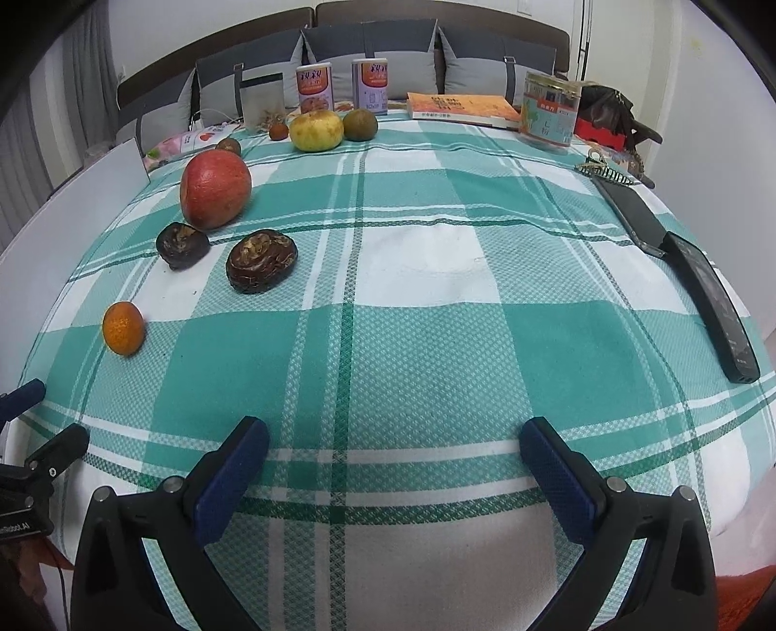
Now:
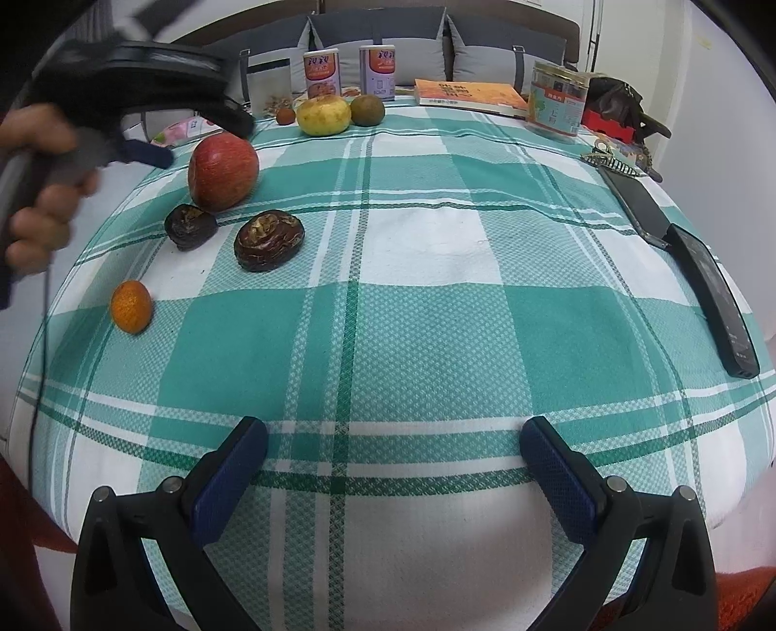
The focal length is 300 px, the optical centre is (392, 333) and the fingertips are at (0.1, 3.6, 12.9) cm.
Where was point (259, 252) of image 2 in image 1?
[251, 274]
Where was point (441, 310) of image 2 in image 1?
[439, 332]
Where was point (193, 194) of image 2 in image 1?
[185, 212]
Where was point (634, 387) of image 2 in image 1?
[636, 402]
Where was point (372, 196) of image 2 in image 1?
[366, 213]
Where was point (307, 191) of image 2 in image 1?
[300, 209]
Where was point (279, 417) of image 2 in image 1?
[275, 445]
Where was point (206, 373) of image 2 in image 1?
[200, 399]
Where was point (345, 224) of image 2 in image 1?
[339, 243]
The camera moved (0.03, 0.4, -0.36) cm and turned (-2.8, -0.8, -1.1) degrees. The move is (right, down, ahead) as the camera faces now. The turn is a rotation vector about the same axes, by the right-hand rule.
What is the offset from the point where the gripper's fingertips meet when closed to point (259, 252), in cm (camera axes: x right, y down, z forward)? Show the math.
Match in image 1: (251, 274)
Lens distortion: too large to triangulate
Depth by eye: about 14.9 cm
Right of the camera: about -7.4 cm
Down from the camera: about -4.4 cm
Offset = (right, down, depth) - fingertips = (-7.4, -4.4, 14.9) - (0.1, 3.6, 12.9) = (-7.5, -8.0, 2.0) cm
If I closed now, would that point be between the fingertips? no
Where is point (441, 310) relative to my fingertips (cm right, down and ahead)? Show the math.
Match in image 1: (439, 332)
Lens distortion: small
With the camera's turn undone = (439, 332) rotated by (2.8, 0.8, 1.1) degrees = (444, 318)
Shift in y = 318 - 310 = 8 px, too small to triangulate
Depth by eye: about 14.2 cm
Right of the camera = (x - centre x) * depth / focal length = (441 - 392) * 14.2 / 300 = 2.3 cm
Down from the camera = (y - centre y) * depth / focal length = (310 - 333) * 14.2 / 300 = -1.1 cm
Offset = (right, down, depth) - fingertips = (2.3, -1.1, 14.2) - (0.1, 3.6, 12.9) = (2.2, -4.7, 1.3) cm
If I closed now, would that point be between the fingertips? no
